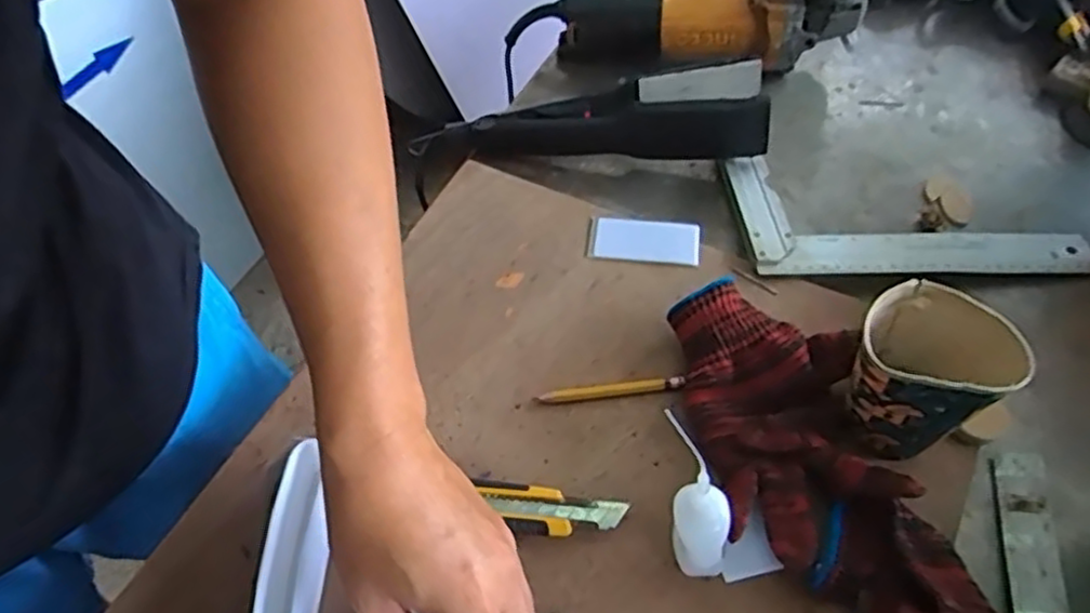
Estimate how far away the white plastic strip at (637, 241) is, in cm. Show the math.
Edge pixels: (589, 237), (700, 245)
Actual size across the view ≈ 8.4 cm
Size in the image = √((700 - 589)² + (245 - 237)²) = 111 px
Focal length ≈ 750 px
Depth = focal length · actual size / size in the image = 750 · 8.4 / 111 = 56.8 cm
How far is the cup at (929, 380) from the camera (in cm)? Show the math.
Edge pixels: (856, 432), (1018, 328)
Actual size across the view ≈ 11.4 cm
Size in the image = √((1018 - 856)² + (432 - 328)²) = 193 px
Depth = focal length · actual size / size in the image = 750 · 11.4 / 193 = 44.3 cm
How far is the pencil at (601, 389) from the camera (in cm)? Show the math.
Edge pixels: (535, 400), (685, 382)
Actual size across the view ≈ 10.1 cm
Size in the image = √((685 - 535)² + (400 - 382)²) = 151 px
Depth = focal length · actual size / size in the image = 750 · 10.1 / 151 = 50.2 cm
